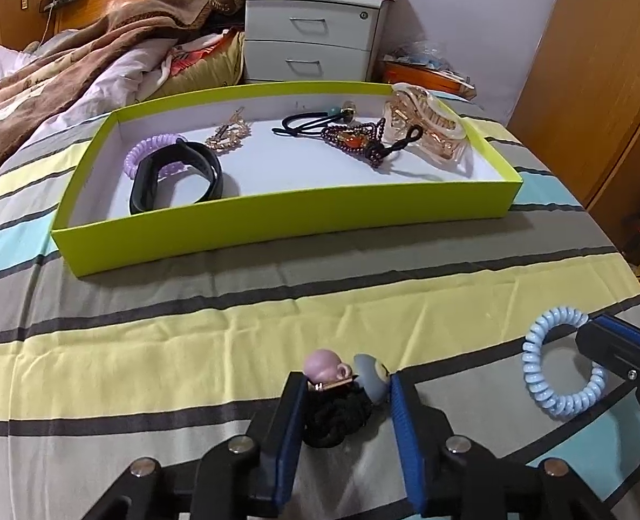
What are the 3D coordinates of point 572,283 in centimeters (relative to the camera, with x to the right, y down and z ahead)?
(16.7, 1.1, 17.5)

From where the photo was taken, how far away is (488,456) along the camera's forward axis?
63mm

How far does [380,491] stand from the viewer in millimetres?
98

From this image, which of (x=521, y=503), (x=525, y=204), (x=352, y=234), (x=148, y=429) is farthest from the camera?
(x=525, y=204)

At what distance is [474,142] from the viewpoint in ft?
0.743

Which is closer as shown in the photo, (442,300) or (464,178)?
(442,300)

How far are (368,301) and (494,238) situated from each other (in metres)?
0.103

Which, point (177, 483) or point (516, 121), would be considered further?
point (516, 121)

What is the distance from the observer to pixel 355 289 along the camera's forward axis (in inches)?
6.19

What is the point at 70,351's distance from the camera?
0.120 m

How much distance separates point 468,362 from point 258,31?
3.404 feet

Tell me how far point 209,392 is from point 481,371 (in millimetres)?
119

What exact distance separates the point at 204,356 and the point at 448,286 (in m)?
0.123

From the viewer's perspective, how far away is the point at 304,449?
0.353ft

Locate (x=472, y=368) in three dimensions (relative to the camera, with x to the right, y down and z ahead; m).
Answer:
(0.069, 0.048, 0.133)

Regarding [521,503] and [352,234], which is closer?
[521,503]

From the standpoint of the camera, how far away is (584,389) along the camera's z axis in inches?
4.70

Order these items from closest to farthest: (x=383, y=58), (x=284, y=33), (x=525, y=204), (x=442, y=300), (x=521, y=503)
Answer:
(x=521, y=503) → (x=442, y=300) → (x=525, y=204) → (x=284, y=33) → (x=383, y=58)

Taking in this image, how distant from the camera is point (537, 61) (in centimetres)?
93.2

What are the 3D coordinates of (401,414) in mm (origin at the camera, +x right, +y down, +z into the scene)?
(24, 46, 91)

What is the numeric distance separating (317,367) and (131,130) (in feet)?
0.799

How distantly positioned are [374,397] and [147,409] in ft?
0.297

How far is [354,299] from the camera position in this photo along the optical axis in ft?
0.503
